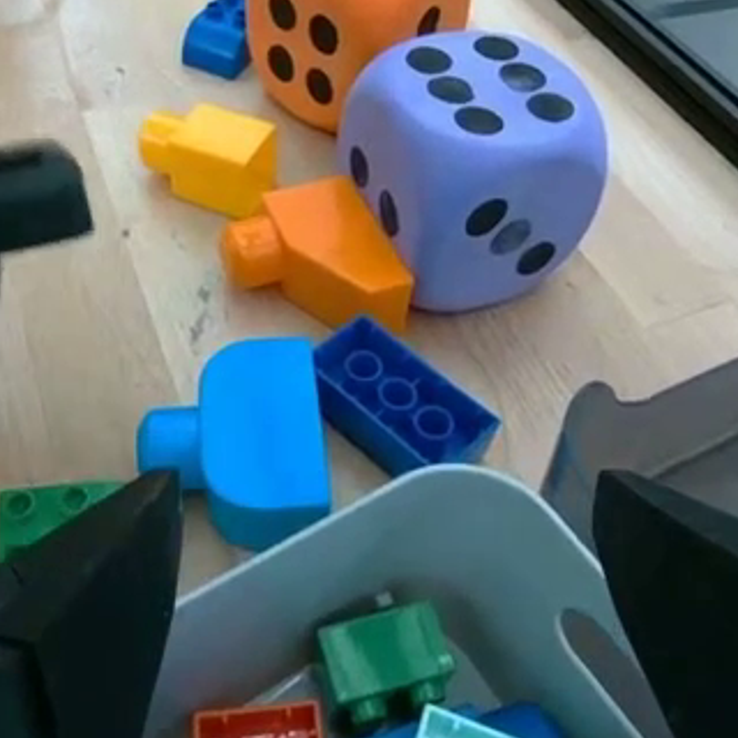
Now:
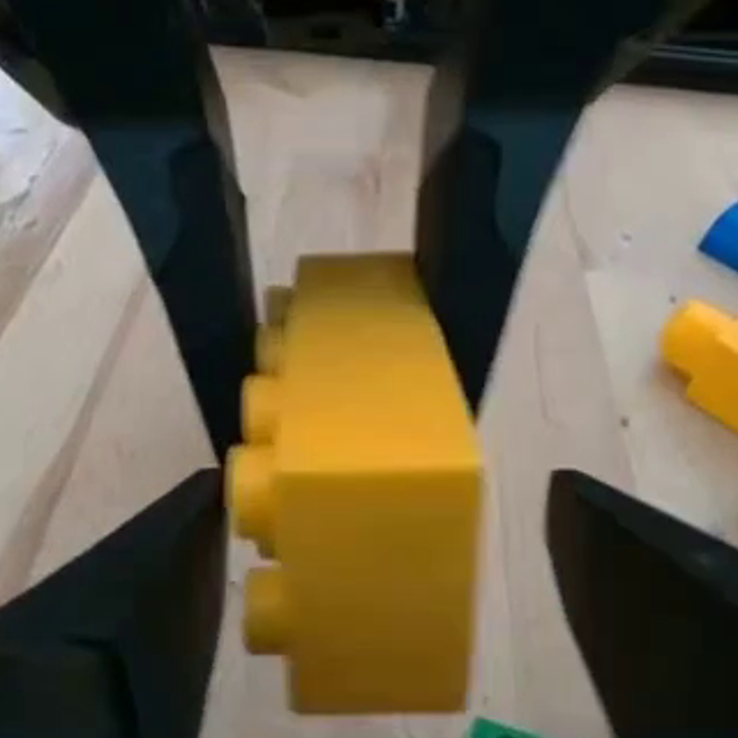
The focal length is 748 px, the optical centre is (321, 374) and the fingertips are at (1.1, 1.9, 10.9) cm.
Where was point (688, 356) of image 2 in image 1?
[160, 161]
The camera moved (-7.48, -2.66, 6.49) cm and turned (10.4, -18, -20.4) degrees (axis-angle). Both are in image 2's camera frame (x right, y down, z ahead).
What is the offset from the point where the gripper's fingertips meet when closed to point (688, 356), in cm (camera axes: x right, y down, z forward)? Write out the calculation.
In image 1: (160, 161)
Lens distortion: small
Corrected for the turn = (160, 161) rotated by (-10.4, 18, 20.4) degrees = (452, 301)
Disparity in x = 452 - 688 = -236 px
Pixels from centre = 452 - 321 = 131 px
Depth = (focal length · move right - pixels from centre · move ahead) / disparity = (748 · (-7.48) - 131 · 6.49) / (-236) = (-5595.04 - 850.19) / (-236) = -6445.23 / (-236) = 27.3 cm
Right of the camera = (x - centre x) · depth / focal length = (688 - 321) · 27.3 / 748 = 13.4 cm
Down from the camera = (y - centre y) · depth / focal length = (356 - 374) · 27.3 / 748 = -0.7 cm
Offset = (right, down, depth) - fingertips = (13.4, -0.7, 27.3) - (1.1, 1.9, 10.9) = (12.3, -2.6, 16.4) cm
Would the fingertips close on that exact spot? no
